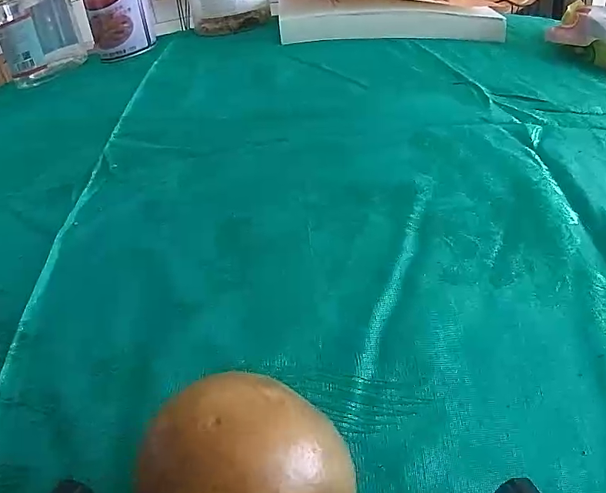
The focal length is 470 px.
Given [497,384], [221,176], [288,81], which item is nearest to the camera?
[497,384]

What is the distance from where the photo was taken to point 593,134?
25.2 centimetres

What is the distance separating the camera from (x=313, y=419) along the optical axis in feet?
0.303

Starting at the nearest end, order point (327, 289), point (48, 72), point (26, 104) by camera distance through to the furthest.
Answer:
point (327, 289)
point (26, 104)
point (48, 72)

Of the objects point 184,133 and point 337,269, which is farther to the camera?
point 184,133

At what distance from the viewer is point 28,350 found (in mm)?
156

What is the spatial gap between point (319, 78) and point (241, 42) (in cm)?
14.2

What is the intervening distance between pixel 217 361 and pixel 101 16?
419 mm

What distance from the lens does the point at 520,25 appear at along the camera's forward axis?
1.487 feet

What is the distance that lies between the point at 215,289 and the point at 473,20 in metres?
0.365

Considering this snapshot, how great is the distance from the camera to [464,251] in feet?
0.576

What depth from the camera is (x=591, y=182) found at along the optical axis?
0.690 feet

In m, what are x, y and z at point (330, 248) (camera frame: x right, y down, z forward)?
(0.010, 0.001, 0.182)

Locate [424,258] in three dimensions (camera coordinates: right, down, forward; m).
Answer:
(0.045, 0.004, 0.174)

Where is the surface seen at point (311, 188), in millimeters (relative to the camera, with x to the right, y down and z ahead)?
(4, -26, 214)

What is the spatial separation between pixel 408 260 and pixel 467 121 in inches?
5.14

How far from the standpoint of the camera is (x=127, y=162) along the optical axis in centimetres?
25.6

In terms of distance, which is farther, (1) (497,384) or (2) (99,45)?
(2) (99,45)

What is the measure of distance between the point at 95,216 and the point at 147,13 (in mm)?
326

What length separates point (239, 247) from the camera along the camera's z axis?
18.7 centimetres

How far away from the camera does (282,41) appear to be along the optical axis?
39.9 cm

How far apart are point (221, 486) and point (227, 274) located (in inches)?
4.14

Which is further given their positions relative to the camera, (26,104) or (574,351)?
(26,104)
